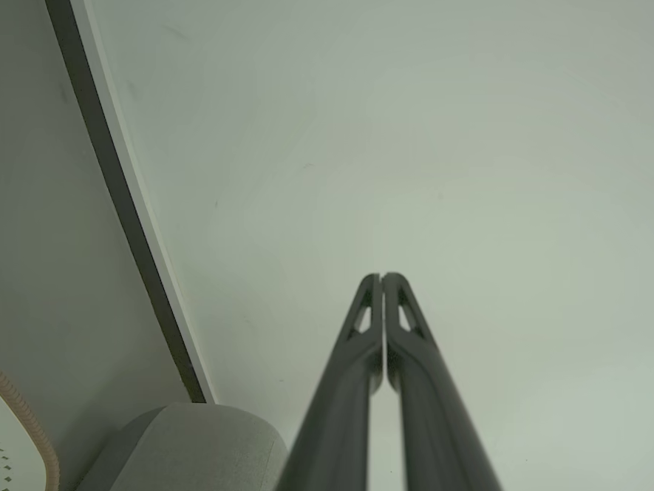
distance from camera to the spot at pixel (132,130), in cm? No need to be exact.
66 centimetres
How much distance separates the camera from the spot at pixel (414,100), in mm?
563 millimetres
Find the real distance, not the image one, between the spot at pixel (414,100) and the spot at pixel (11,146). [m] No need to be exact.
0.59 metres
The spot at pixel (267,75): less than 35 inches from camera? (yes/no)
yes
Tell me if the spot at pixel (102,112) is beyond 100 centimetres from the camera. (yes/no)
no
